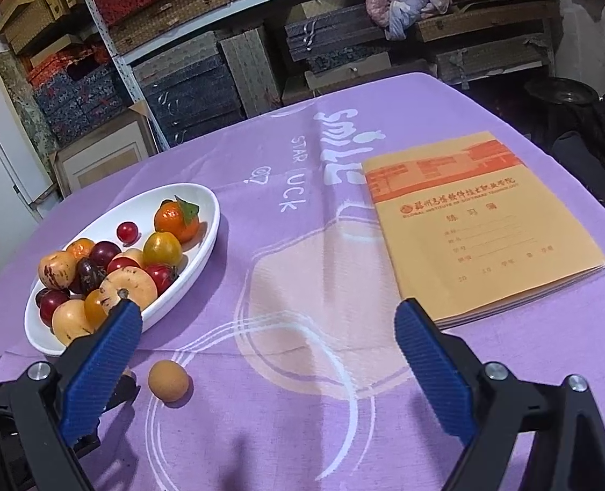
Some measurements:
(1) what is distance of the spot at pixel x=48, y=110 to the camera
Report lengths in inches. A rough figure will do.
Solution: 49 in
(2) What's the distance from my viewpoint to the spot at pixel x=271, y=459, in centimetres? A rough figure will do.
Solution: 15 cm
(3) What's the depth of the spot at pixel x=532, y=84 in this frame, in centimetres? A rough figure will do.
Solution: 103 cm
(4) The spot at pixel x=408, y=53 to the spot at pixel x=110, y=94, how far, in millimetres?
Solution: 1322 mm
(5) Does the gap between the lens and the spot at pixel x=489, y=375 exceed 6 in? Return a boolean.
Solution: false
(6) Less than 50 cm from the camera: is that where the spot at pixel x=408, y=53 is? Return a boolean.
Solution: false
